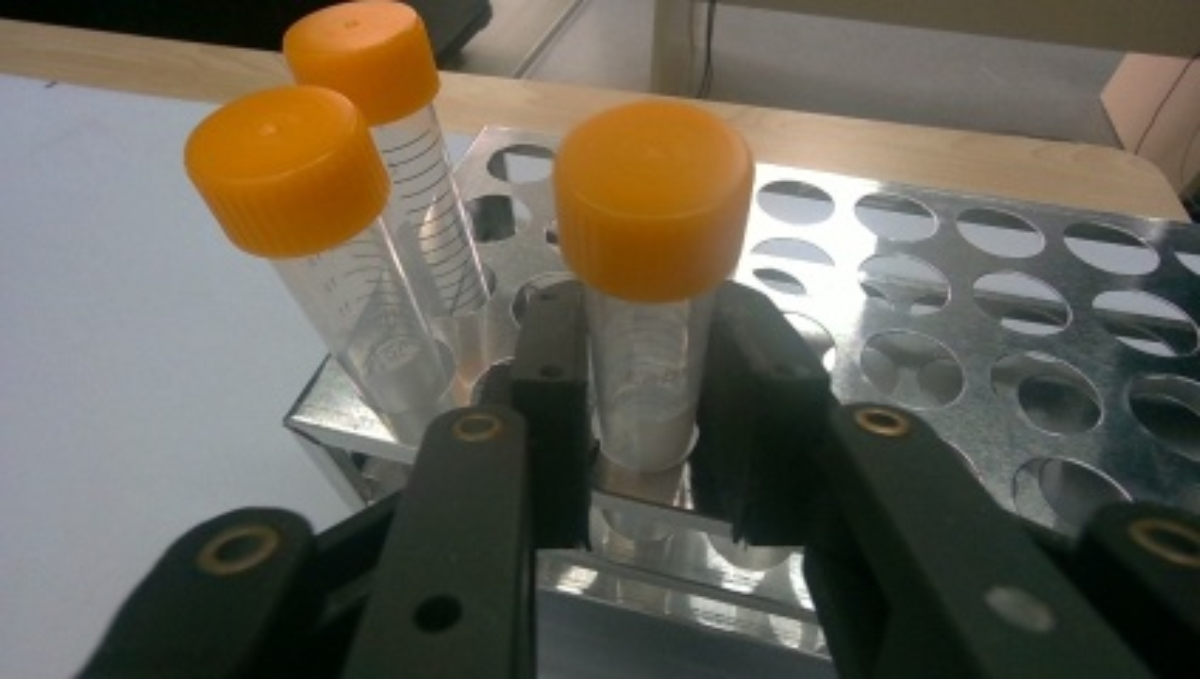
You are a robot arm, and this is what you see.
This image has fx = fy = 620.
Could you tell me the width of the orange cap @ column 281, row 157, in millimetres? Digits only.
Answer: 19
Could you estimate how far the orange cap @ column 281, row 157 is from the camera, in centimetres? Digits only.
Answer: 6.8
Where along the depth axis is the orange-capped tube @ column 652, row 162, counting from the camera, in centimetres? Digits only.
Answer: 5.5
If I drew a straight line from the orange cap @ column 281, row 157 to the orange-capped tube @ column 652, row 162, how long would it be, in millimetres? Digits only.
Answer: 42
